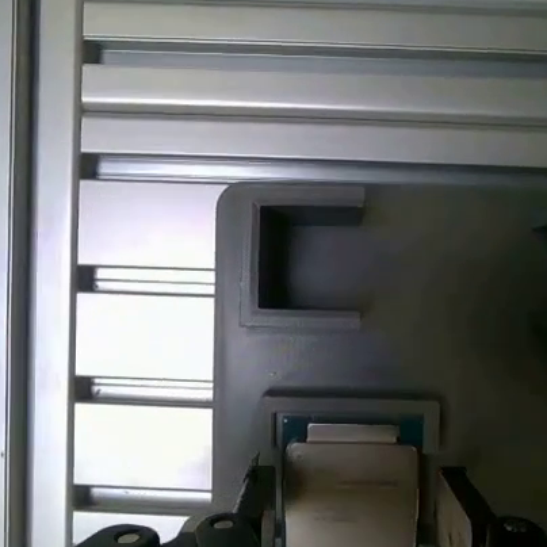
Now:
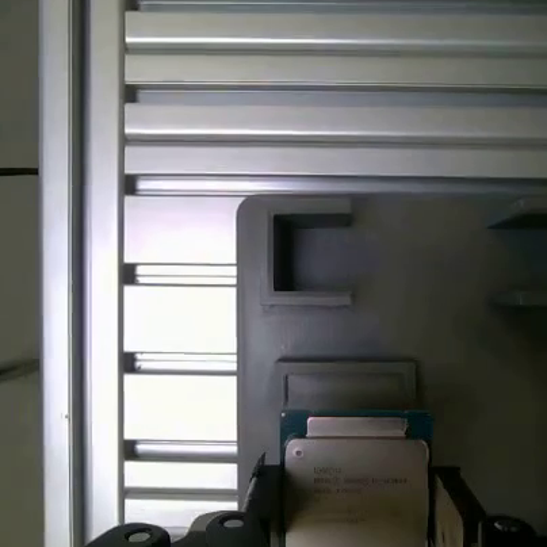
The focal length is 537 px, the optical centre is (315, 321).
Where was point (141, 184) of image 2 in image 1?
[102, 167]
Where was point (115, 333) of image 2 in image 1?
[66, 353]
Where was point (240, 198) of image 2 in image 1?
[222, 186]
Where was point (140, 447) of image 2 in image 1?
[95, 493]
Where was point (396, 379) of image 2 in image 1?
[414, 422]
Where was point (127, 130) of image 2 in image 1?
[86, 98]
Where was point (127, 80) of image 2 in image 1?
[87, 35]
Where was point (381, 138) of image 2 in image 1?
[401, 116]
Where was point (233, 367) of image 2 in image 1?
[209, 397]
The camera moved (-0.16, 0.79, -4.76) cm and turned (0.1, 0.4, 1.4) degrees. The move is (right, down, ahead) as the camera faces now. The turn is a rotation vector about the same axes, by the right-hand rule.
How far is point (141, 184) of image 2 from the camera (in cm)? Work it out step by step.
In image 1: (102, 167)
Lens distortion: small
Corrected for the turn = (102, 167) rotated by (-0.1, -0.4, -1.4) degrees = (94, 173)
Parallax in x = 94 - 141 = -47 px
Pixels from centre = 94 - 315 = -221 px
Depth = (focal length · move right - pixels from centre · move ahead) / parallax = (537 · (-0.16) - (-221) · (-4.76)) / (-47) = (-85.92 - 1051.96) / (-47) = -1137.88 / (-47) = 24.2 cm
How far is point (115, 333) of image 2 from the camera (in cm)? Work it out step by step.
In image 1: (66, 353)
Lens distortion: small
Corrected for the turn = (66, 353) rotated by (-0.1, -0.4, -1.4) degrees = (62, 360)
Parallax in x = 62 - 115 = -53 px
Pixels from centre = 62 - 315 = -253 px
Depth = (focal length · move right - pixels from centre · move ahead) / parallax = (537 · (-0.16) - (-253) · (-4.76)) / (-53) = (-85.92 - 1204.28) / (-53) = -1290.2 / (-53) = 24.3 cm
